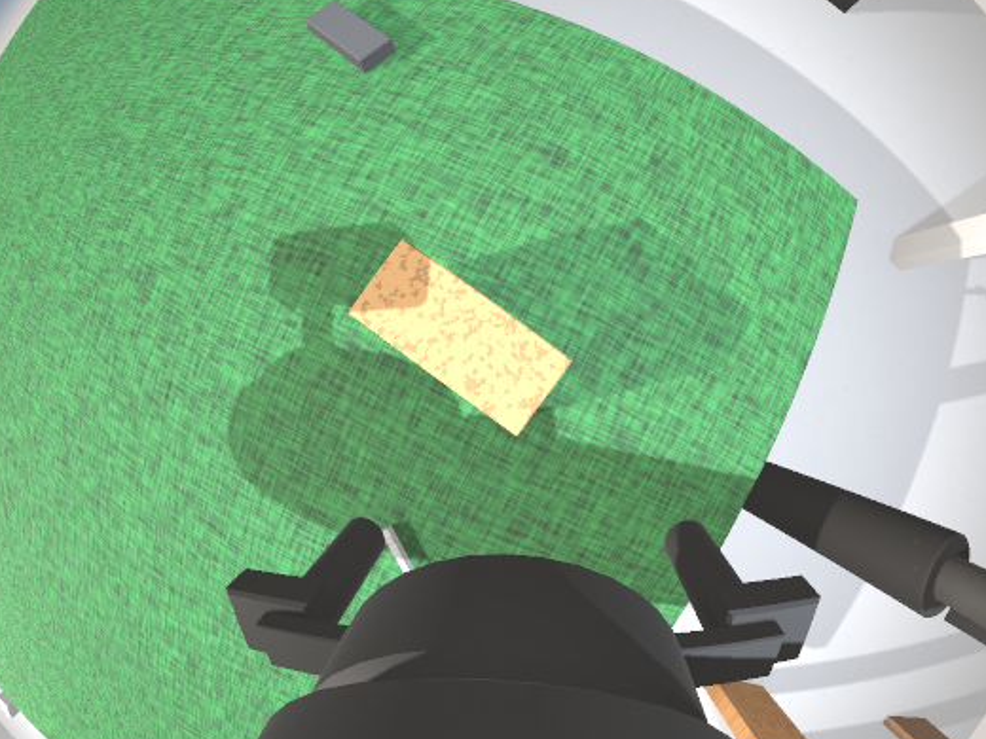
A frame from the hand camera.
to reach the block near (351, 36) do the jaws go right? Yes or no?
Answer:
no
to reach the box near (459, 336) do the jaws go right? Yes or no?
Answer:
no
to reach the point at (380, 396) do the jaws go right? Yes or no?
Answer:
no
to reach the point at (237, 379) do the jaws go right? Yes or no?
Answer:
no
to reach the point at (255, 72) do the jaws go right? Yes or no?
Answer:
no
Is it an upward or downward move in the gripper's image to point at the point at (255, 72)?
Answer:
Move the hand up.
